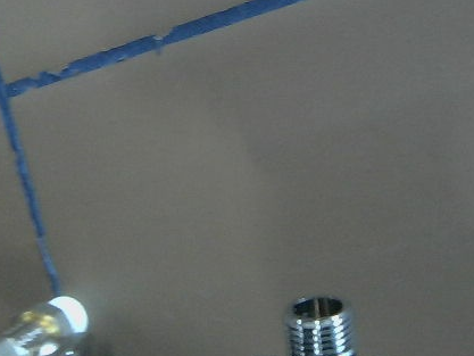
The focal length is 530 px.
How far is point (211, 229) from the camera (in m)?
0.34
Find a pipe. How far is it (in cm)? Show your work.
Pixel: (318, 331)
Edges: (286, 341), (352, 337)
Size in the image = √((352 - 286)² + (341 - 337)²) = 66 px
Actual size ≈ 2.2 cm
Distance = focal length · actual size / size in the image = 530 · 2.2 / 66 = 17.7 cm
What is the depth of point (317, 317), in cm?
18.0
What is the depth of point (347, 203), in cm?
31.3
